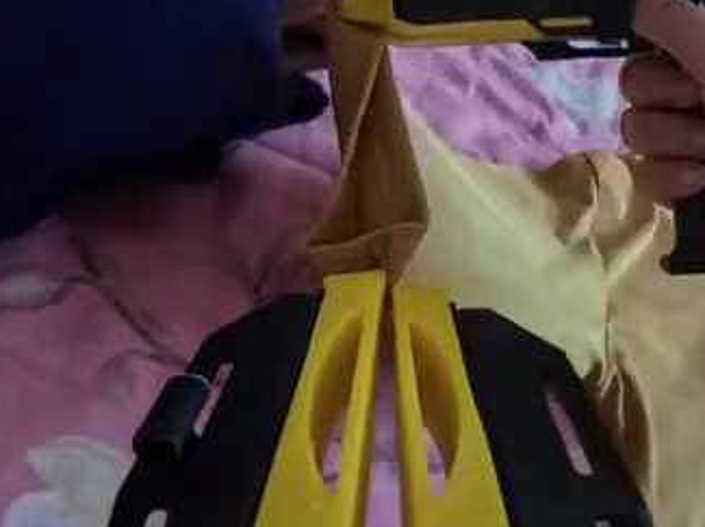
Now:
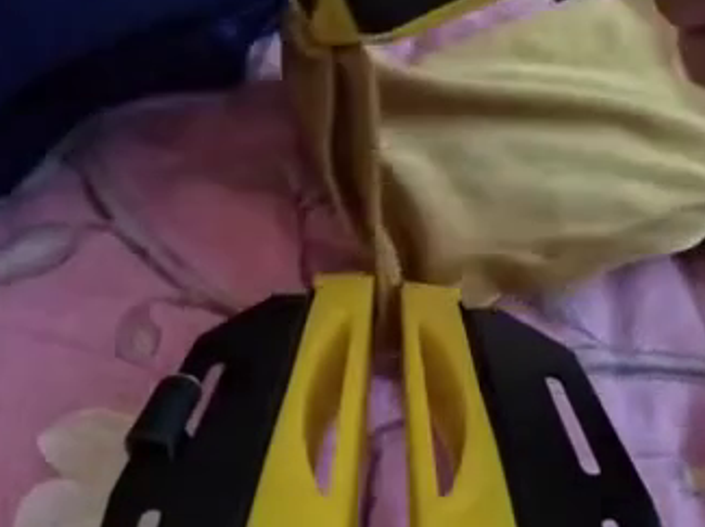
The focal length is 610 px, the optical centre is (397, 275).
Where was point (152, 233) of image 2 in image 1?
[131, 294]
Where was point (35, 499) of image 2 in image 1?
[24, 505]
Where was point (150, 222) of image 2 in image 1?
[130, 284]
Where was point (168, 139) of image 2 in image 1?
[149, 214]
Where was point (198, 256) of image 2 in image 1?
[170, 321]
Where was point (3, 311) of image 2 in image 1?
out of view
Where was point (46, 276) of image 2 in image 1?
[39, 312]
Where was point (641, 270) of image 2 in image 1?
hidden
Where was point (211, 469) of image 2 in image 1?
on the gripper
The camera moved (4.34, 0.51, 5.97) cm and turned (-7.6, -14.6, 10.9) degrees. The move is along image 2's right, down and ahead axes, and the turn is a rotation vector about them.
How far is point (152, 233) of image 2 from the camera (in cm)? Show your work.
In image 1: (131, 294)
Lens distortion: too large to triangulate
Depth by eye ≈ 21.8 cm
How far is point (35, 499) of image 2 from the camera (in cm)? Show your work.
In image 1: (24, 505)
Lens distortion: too large to triangulate
Depth by eye ≈ 15.8 cm
